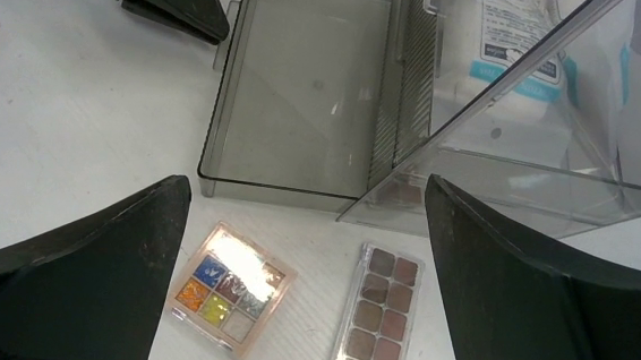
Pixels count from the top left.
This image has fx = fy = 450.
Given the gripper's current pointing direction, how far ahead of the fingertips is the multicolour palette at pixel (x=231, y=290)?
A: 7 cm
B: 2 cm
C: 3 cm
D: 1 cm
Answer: C
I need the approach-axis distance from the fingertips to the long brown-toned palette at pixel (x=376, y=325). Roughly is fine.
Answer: 2 cm
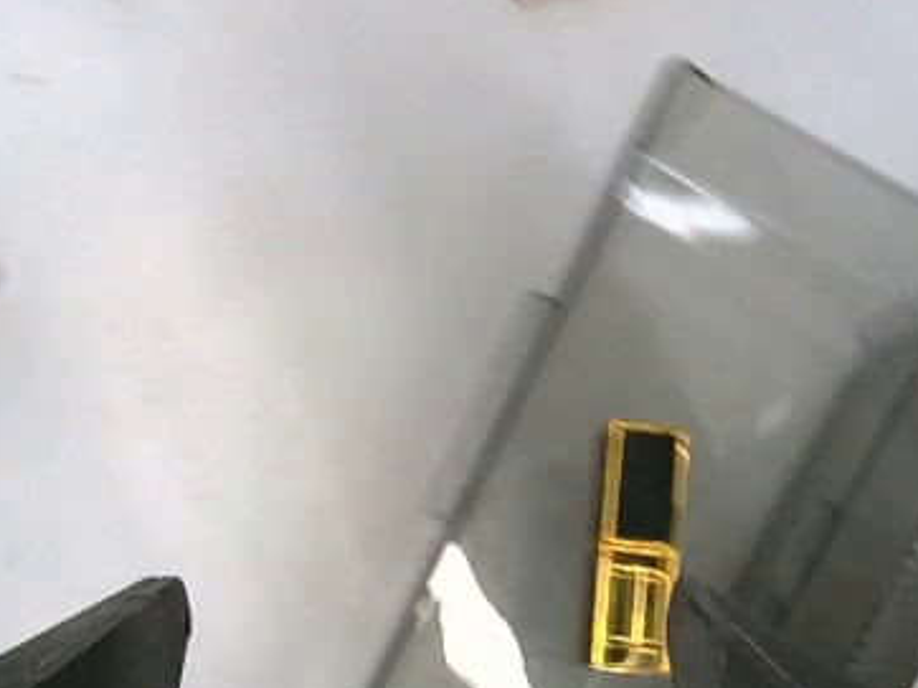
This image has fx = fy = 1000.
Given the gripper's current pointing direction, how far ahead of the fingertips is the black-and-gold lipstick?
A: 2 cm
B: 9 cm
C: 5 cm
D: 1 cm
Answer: B
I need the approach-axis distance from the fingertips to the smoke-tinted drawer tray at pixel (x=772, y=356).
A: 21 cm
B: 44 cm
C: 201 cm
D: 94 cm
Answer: A
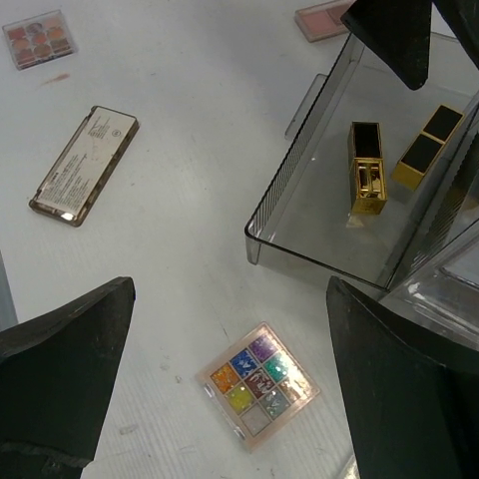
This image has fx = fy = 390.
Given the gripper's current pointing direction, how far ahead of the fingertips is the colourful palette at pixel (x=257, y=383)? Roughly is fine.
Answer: 3 cm
